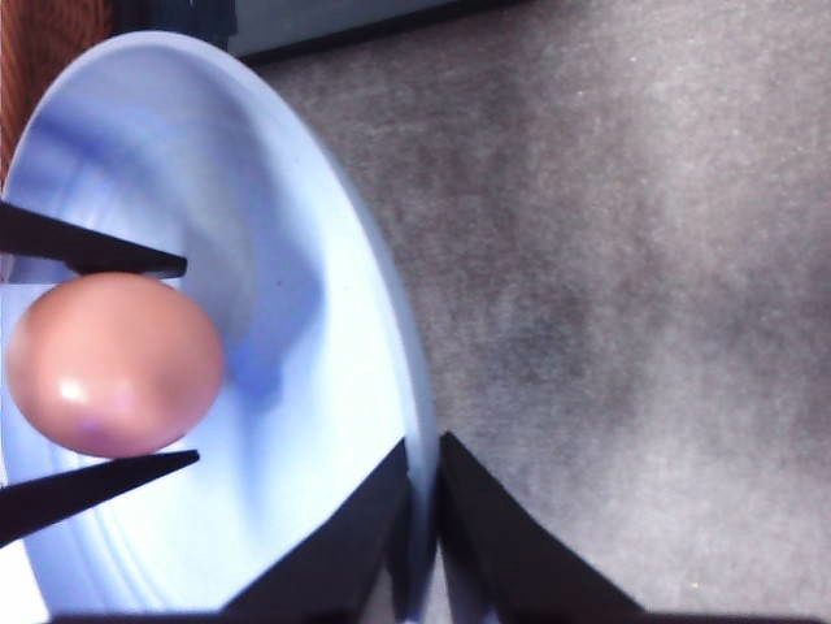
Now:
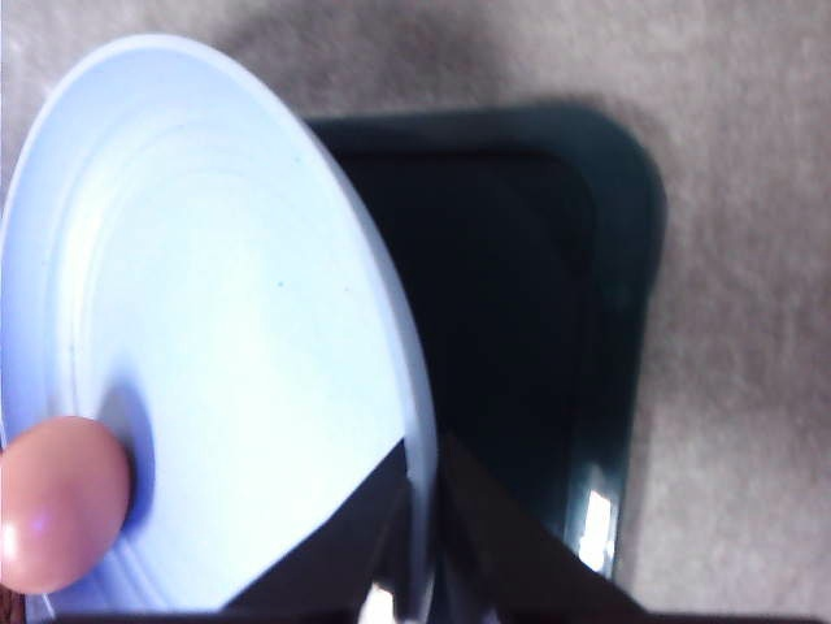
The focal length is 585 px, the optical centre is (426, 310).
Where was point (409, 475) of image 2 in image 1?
on the gripper
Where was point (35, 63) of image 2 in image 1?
out of view
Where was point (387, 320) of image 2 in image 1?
moved
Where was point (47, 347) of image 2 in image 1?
out of view
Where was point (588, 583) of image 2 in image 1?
on the gripper
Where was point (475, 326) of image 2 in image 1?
out of view
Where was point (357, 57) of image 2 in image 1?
out of view
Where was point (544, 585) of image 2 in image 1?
on the gripper
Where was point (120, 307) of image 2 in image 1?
out of view
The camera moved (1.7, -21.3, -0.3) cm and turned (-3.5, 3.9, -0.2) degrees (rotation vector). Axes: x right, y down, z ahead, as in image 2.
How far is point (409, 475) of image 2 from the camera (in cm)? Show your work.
In image 1: it moves with the camera, so can't triangulate
Depth by eye ≈ 10.1 cm
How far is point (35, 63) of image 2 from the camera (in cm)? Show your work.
In image 1: out of view, so can't triangulate
Depth by eye ≈ 26.2 cm
